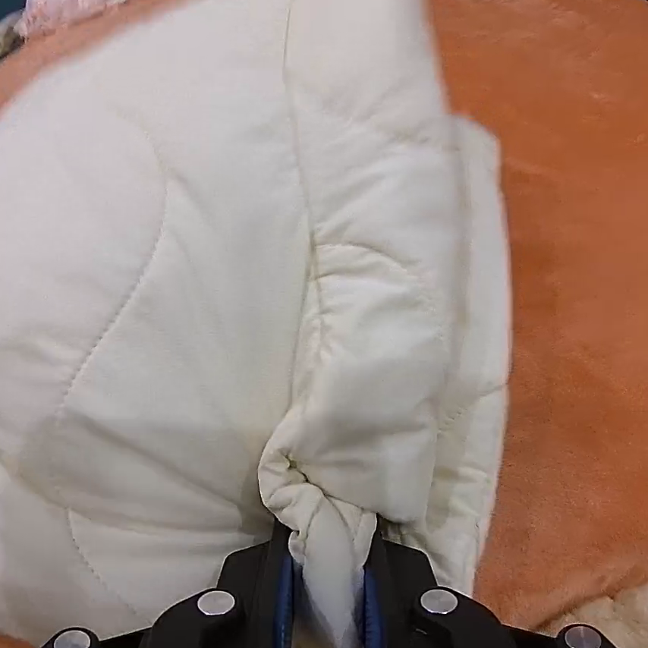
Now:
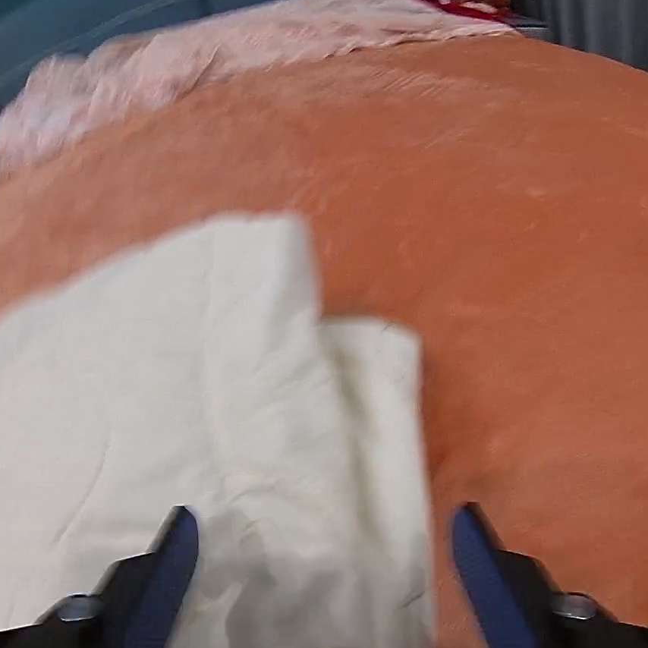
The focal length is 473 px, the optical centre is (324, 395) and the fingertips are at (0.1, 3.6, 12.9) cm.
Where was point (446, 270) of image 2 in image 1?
[509, 135]
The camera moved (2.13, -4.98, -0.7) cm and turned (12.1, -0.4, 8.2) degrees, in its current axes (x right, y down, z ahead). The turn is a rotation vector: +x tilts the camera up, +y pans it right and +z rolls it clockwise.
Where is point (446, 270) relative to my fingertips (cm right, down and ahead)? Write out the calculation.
Match in image 1: (509, 135)
Lens distortion: too large to triangulate
Depth by eye ≈ 30.8 cm
Right of the camera ≈ 8.4 cm
Down from the camera ≈ -8.6 cm
Offset = (right, down, depth) - fingertips = (8.4, -8.6, 30.8) - (0.1, 3.6, 12.9) = (8.3, -12.2, 17.9) cm
If I closed now, would that point be between the fingertips? no
